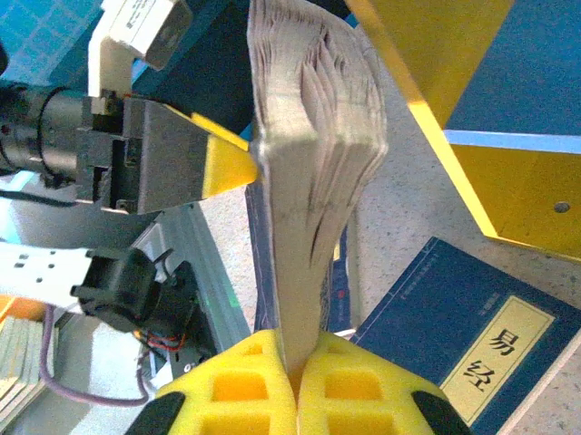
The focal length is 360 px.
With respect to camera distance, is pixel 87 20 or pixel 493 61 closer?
pixel 493 61

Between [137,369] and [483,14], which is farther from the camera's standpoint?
[137,369]

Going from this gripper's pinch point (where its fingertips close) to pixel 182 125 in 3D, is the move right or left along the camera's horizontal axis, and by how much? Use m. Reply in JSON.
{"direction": "left", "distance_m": 0.057}

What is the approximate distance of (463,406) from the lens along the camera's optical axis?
0.775 feet

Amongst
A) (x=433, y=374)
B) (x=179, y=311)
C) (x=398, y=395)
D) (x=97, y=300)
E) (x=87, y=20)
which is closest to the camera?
(x=398, y=395)

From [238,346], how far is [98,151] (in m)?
0.154

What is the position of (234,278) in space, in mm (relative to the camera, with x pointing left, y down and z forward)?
(78, 78, 485)

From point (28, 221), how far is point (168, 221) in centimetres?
25.0

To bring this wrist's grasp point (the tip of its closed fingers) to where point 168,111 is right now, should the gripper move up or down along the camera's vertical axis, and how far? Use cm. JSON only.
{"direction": "up", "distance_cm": 8.9}

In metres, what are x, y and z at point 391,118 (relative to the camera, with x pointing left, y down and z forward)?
(-0.127, -0.131, 0.449)

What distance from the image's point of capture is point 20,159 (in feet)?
0.708

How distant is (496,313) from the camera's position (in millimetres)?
254

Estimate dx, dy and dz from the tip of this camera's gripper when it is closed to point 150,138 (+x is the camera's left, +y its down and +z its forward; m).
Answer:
(0.073, -0.077, 0.086)

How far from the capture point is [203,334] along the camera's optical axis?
1.492 ft

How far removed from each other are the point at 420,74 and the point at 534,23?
79 mm

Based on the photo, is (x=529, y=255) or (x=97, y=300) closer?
(x=529, y=255)

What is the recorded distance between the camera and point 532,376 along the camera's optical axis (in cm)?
21.9

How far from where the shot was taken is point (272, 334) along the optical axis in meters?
0.088

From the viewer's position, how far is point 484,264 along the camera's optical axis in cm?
27.8

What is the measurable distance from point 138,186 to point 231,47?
21.13 inches

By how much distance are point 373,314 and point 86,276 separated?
12.34 inches

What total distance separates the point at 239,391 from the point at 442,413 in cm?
3.8

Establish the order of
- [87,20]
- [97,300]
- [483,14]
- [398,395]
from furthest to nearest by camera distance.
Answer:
[87,20], [97,300], [483,14], [398,395]

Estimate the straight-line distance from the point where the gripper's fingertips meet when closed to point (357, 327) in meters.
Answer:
0.247

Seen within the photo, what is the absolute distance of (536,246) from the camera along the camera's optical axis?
0.862 feet

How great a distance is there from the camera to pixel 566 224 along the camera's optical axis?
0.840 ft

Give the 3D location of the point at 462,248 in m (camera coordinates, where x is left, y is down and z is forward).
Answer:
(-0.149, 0.024, 0.309)
